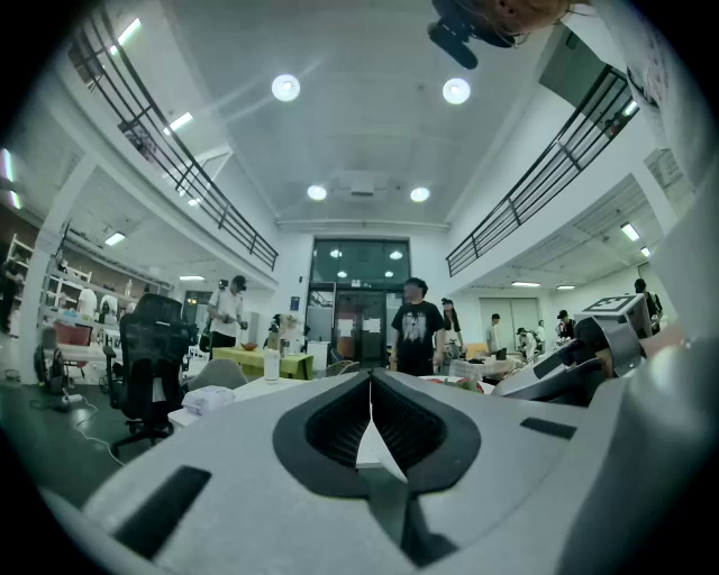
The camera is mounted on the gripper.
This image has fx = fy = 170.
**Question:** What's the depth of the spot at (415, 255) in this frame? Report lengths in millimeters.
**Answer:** 5947 mm.

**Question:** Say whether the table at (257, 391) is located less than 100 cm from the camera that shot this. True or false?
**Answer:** True.

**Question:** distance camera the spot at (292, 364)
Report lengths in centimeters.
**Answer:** 169.8 cm.

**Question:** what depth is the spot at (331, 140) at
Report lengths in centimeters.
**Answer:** 346.0 cm.

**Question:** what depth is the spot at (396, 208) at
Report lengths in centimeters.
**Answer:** 559.3 cm.

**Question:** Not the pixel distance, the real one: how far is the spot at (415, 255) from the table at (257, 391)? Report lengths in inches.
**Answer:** 236.4 in.

